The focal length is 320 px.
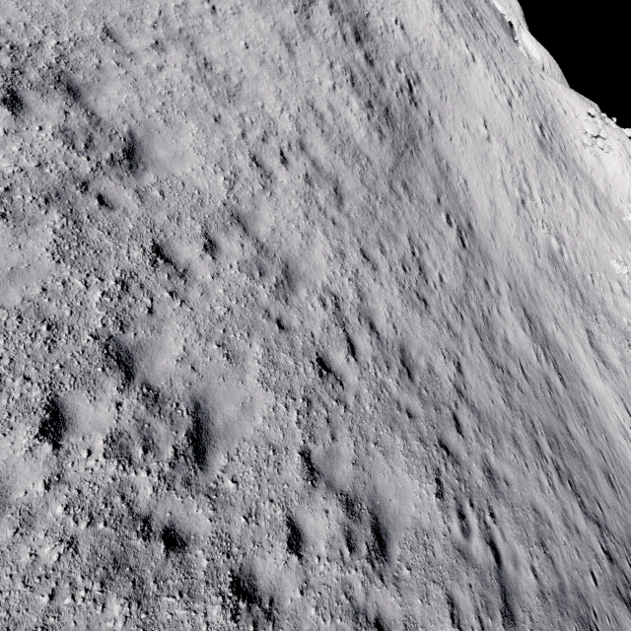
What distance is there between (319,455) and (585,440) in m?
13.7

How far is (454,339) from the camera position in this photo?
10805mm

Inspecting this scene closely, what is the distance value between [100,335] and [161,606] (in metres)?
3.89

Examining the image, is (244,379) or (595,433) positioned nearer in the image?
(244,379)

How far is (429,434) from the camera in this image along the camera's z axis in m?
8.27

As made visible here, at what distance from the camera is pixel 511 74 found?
93.9 ft

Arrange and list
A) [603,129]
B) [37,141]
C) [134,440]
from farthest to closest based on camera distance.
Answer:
[603,129] → [37,141] → [134,440]

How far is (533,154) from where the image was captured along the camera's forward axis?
2506cm

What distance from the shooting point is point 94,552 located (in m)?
4.04

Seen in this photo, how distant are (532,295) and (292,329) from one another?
1560cm

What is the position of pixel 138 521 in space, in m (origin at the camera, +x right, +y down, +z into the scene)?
(-2.47, 2.87, 4.40)

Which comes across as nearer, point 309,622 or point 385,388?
point 309,622

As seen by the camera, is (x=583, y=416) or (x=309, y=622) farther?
(x=583, y=416)

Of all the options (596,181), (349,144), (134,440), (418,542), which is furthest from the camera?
(596,181)

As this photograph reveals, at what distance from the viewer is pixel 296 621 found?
4938 millimetres

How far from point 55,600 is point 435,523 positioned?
6.88 m

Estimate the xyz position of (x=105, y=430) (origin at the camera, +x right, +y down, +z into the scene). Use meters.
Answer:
(-3.07, 1.67, 4.60)

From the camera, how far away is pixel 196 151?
7609 mm

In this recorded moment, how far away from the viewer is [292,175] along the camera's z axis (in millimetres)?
9258

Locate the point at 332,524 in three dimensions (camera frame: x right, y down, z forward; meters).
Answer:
(0.32, 3.89, 5.89)

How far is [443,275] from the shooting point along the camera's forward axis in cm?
1214

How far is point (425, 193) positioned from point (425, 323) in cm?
658

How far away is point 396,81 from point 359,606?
19755 mm
